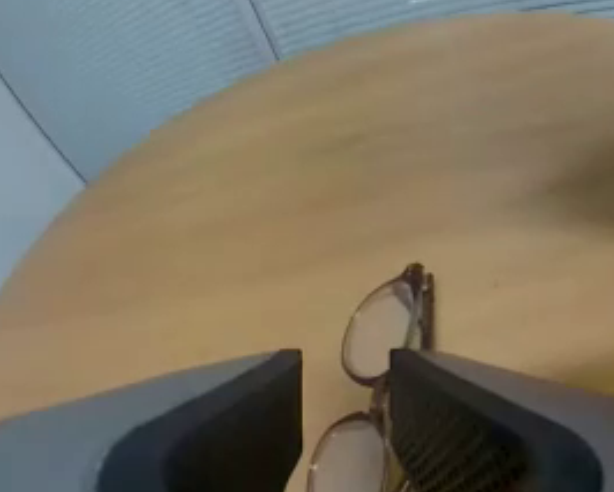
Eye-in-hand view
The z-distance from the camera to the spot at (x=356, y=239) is 24.3 cm.
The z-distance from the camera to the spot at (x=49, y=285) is 37.9 cm.
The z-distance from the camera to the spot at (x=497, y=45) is 36.0 cm.
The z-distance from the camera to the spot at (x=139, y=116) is 99.3 cm.
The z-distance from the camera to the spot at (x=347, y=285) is 22.1 cm.
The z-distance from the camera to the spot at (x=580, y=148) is 20.3 cm.
